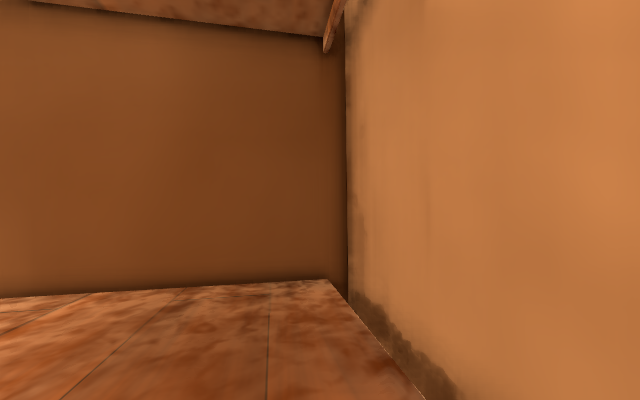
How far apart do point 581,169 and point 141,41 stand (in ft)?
1.862

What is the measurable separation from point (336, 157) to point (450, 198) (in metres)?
0.291

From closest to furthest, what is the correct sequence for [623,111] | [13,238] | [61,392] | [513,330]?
[623,111] → [513,330] → [61,392] → [13,238]

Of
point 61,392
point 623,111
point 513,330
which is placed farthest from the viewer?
point 61,392

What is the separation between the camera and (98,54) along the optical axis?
0.400 meters

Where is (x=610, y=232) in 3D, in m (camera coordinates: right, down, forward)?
(0.119, 0.013, 0.102)

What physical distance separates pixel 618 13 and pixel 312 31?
434 millimetres

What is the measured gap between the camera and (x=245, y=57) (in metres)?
0.443

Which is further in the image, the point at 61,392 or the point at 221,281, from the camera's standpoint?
the point at 221,281

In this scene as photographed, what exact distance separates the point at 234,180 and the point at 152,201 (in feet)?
0.433

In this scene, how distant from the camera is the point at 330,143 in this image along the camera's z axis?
0.464 metres

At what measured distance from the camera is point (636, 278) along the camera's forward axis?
0.095m

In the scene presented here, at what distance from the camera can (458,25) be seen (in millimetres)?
186

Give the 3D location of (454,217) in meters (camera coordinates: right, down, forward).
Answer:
(0.102, 0.013, 0.190)

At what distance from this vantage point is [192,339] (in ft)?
0.768

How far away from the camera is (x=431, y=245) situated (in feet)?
0.713

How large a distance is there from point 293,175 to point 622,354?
40.2 centimetres

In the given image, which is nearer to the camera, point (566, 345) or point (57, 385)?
point (566, 345)

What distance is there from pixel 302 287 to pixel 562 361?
1.029ft

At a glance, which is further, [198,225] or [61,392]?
[198,225]

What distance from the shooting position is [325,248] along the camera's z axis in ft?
1.488

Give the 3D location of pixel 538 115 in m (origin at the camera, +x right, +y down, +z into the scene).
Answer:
(0.114, -0.044, 0.130)

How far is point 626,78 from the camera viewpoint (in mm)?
98
